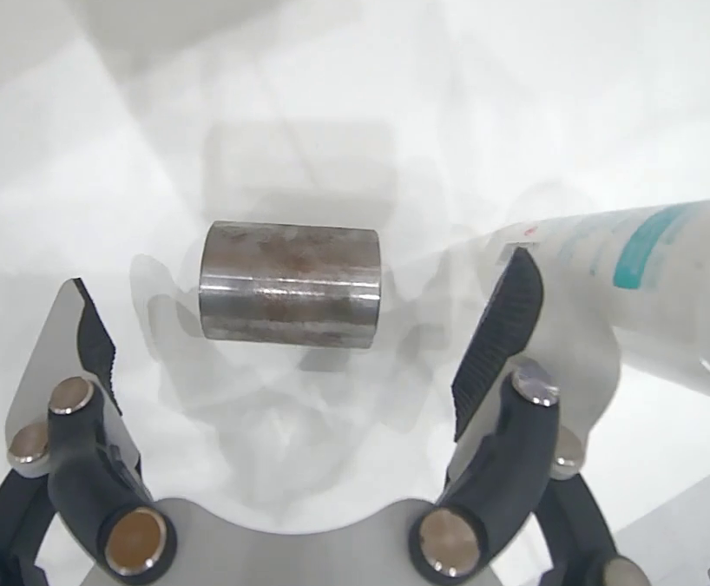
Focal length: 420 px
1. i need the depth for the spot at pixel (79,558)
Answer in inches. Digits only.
5.9
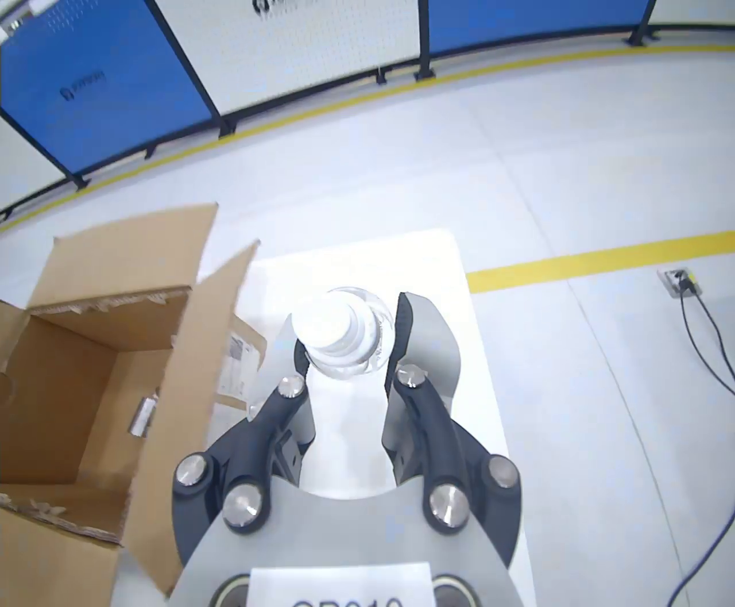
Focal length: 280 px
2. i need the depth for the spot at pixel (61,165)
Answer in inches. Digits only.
82.5
